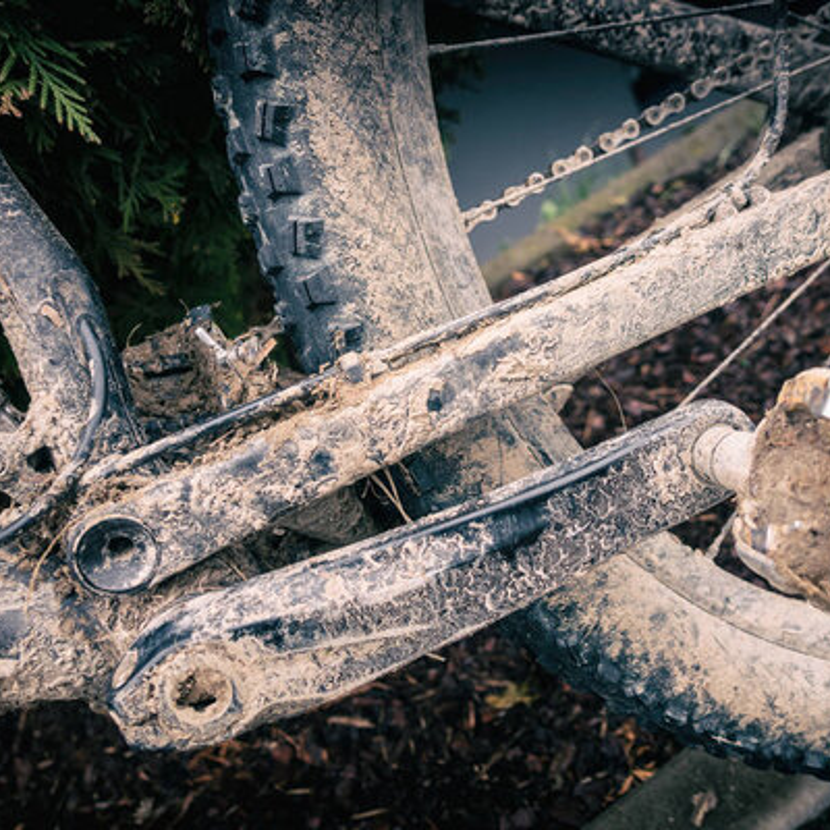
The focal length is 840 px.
<question>Teleop here, how wide is the crank arm so I can set the jaws (cm)?</question>
<answer>Just about 3.4 centimeters.</answer>
<question>Which is the more distant of the suspension pivot bolt at pixel (115, 555) and the bicycle chain at pixel (617, 137)?</question>
<answer>The bicycle chain is the more distant one.</answer>
<question>What gripper opening do I need for the bicycle chain at pixel (617, 137) (cm)?</question>
<answer>Around 0.8 centimeters across.</answer>
<question>How far is it from the suspension pivot bolt at pixel (115, 555) over to the bicycle chain at pixel (617, 137) (cm)?</question>
<answer>They're about 22.1 centimeters apart.</answer>
<question>open gripper how much for the suspension pivot bolt at pixel (115, 555) (cm)?</question>
<answer>I'd estimate 2.6 centimeters.</answer>
<question>What's the real length of the crank arm, longest dimension (cm)?</question>
<answer>Looks like 19.7 centimeters.</answer>
